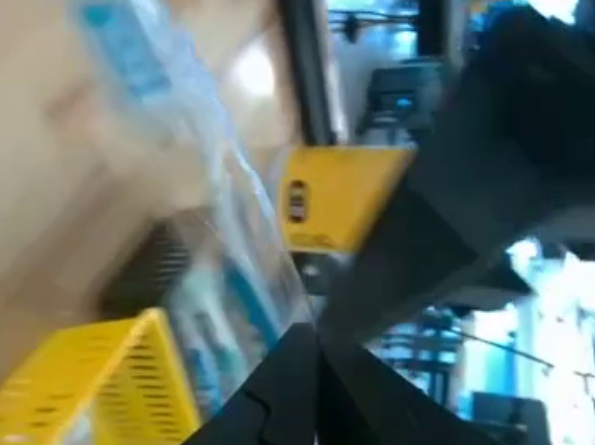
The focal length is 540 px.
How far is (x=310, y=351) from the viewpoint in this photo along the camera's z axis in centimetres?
8.9

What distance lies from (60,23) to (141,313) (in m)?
0.143

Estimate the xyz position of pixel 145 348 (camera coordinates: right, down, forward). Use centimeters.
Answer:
(-7.5, 6.1, 25.6)

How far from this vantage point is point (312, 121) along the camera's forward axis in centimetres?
62.9

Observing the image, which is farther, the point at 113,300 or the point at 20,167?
the point at 113,300

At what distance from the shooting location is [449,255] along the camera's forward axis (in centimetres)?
12.1

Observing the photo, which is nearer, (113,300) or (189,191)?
(113,300)

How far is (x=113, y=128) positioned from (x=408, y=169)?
0.706 feet

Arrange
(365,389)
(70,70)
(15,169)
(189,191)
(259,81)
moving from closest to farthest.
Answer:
(365,389), (15,169), (70,70), (189,191), (259,81)

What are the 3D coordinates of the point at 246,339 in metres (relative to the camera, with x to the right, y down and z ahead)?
(-0.035, 0.081, 0.363)

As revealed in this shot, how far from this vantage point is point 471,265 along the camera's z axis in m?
0.121

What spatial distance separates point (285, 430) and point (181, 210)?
0.944 ft

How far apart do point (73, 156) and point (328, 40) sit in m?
0.397

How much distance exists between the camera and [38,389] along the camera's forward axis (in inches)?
8.36

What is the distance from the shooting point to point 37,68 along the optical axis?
24.1 cm

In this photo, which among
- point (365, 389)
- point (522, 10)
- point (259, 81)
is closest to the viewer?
point (365, 389)

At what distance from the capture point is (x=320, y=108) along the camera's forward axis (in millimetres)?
624

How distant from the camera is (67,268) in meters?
0.263

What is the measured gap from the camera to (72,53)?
262 mm

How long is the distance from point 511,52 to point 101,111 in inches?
8.75

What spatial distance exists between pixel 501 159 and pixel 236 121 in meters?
0.348

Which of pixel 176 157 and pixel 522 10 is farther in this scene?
pixel 176 157

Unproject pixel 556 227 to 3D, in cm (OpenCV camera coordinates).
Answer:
(5.7, 0.1, 12.2)
